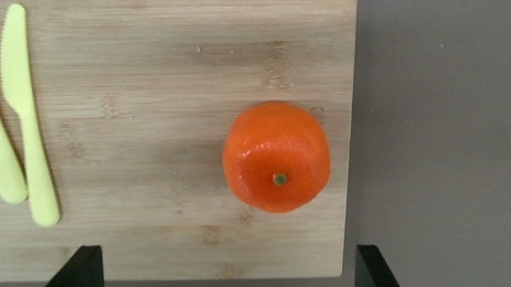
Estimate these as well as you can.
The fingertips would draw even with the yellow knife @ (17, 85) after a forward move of 14 centimetres.
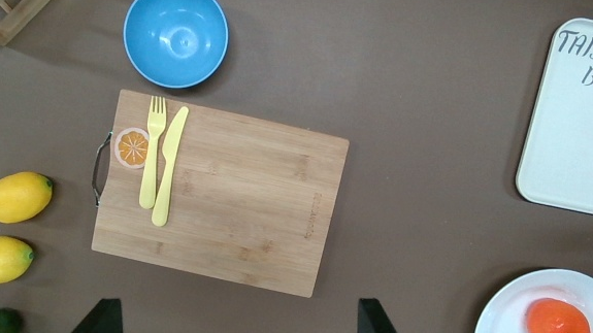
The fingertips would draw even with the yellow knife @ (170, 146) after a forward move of 40 centimetres.
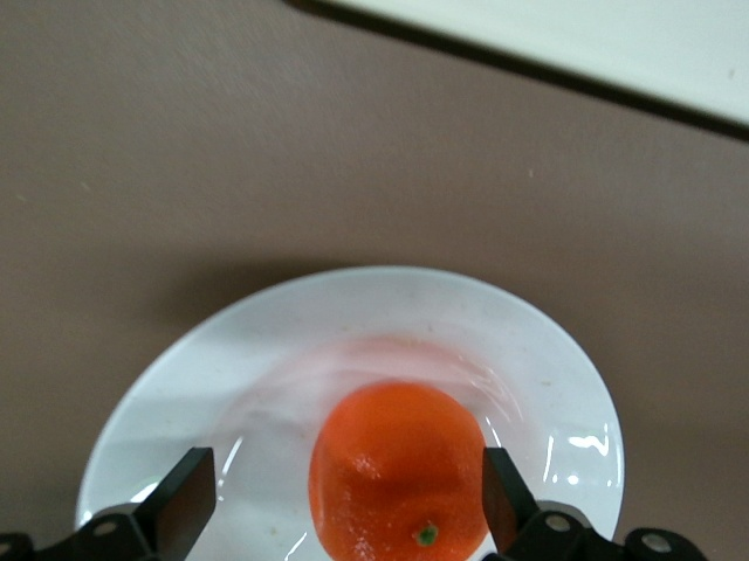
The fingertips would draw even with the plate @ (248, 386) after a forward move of 2 centimetres.
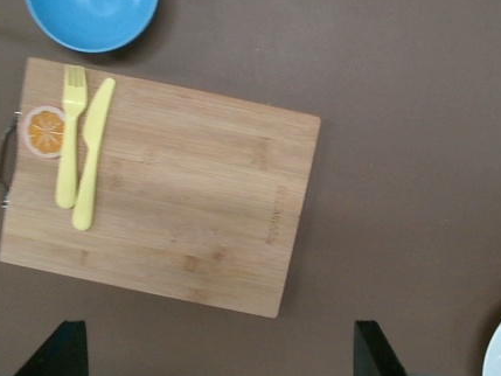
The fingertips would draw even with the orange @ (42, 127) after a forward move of 34 centimetres.
